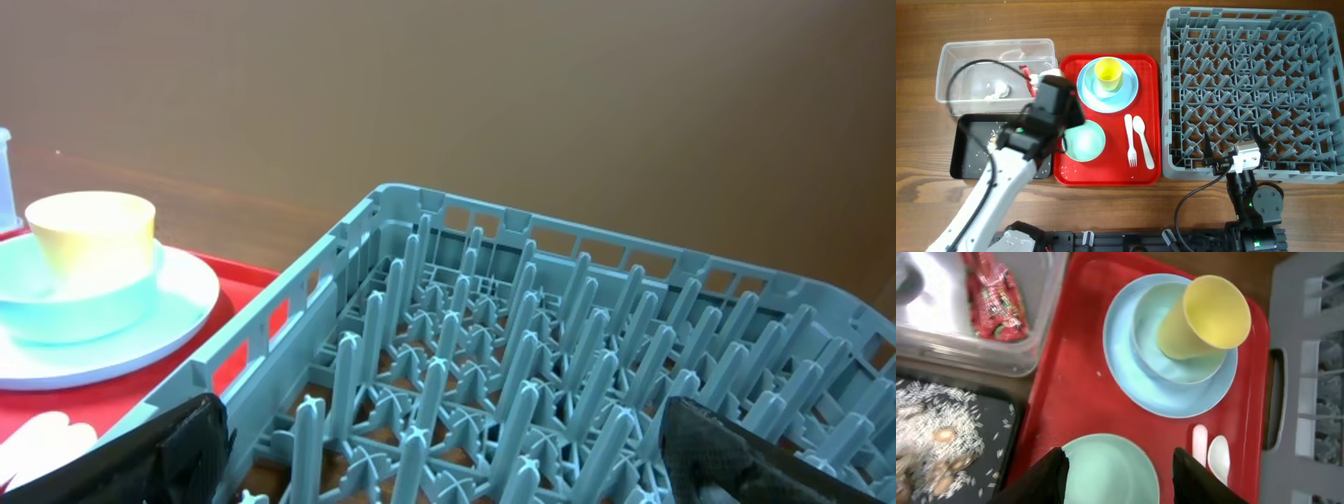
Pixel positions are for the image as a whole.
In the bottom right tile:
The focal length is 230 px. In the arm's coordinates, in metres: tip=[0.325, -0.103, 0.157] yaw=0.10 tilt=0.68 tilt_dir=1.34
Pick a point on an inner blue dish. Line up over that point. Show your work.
Inner blue dish: pixel (1148, 322)
Where the gripper would land: (1083, 436)
Offset right in the picture: about 0.076 m
Offset up in the picture: about 0.136 m
Picture right, in the arm's axes = (cos(yaw), sin(yaw)) = (cos(0.10), sin(0.10)) = (0.995, 0.100)
Picture up, in the arm's axes = (-sin(yaw), cos(yaw)) = (-0.100, 0.995)
Move = offset right * picture right + offset up * picture up = 0.076 * (0.995, 0.100) + 0.136 * (-0.100, 0.995) = (0.062, 0.143) m
New position = tip + move = (0.325, -0.103) + (0.062, 0.143) = (0.387, 0.040) m
Distance to move = sqrt(0.062^2 + 0.143^2) = 0.156 m
Lined up before moving (within 0.02 m)? 0.156 >= 0.02, so no
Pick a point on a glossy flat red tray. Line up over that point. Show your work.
Glossy flat red tray: pixel (1072, 393)
Where the gripper would land: (1083, 436)
Offset right in the picture: about -0.012 m
Offset up in the picture: about 0.046 m
Picture right, in the arm's axes = (cos(yaw), sin(yaw)) = (cos(0.10), sin(0.10)) = (0.995, 0.100)
Picture up, in the arm's axes = (-sin(yaw), cos(yaw)) = (-0.100, 0.995)
Move = offset right * picture right + offset up * picture up = -0.012 * (0.995, 0.100) + 0.046 * (-0.100, 0.995) = (-0.017, 0.045) m
New position = tip + move = (0.325, -0.103) + (-0.017, 0.045) = (0.308, -0.058) m
Distance to move = sqrt((-0.017)^2 + 0.045^2) = 0.048 m
Lined up before moving (within 0.02 m)? 0.048 >= 0.02, so no
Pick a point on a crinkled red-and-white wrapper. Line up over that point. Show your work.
Crinkled red-and-white wrapper: pixel (995, 301)
Where the gripper would land: (1083, 436)
Offset right in the picture: about -0.099 m
Offset up in the picture: about 0.141 m
Picture right, in the arm's axes = (cos(yaw), sin(yaw)) = (cos(0.10), sin(0.10)) = (0.995, 0.100)
Picture up, in the arm's axes = (-sin(yaw), cos(yaw)) = (-0.100, 0.995)
Move = offset right * picture right + offset up * picture up = -0.099 * (0.995, 0.100) + 0.141 * (-0.100, 0.995) = (-0.113, 0.130) m
New position = tip + move = (0.325, -0.103) + (-0.113, 0.130) = (0.212, 0.027) m
Distance to move = sqrt((-0.113)^2 + 0.130^2) = 0.172 m
Lined up before moving (within 0.02 m)? 0.172 >= 0.02, so no
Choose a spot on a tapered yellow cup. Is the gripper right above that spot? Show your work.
Tapered yellow cup: pixel (1207, 318)
Where the gripper would land: (1083, 436)
Offset right in the picture: about 0.130 m
Offset up in the picture: about 0.129 m
Picture right, in the arm's axes = (cos(yaw), sin(yaw)) = (cos(0.10), sin(0.10)) = (0.995, 0.100)
Picture up, in the arm's axes = (-sin(yaw), cos(yaw)) = (-0.100, 0.995)
Move = offset right * picture right + offset up * picture up = 0.130 * (0.995, 0.100) + 0.129 * (-0.100, 0.995) = (0.116, 0.141) m
New position = tip + move = (0.325, -0.103) + (0.116, 0.141) = (0.441, 0.038) m
Distance to move = sqrt(0.116^2 + 0.141^2) = 0.183 m
Lined up (within 0.02 m)? 0.183 >= 0.02, so no
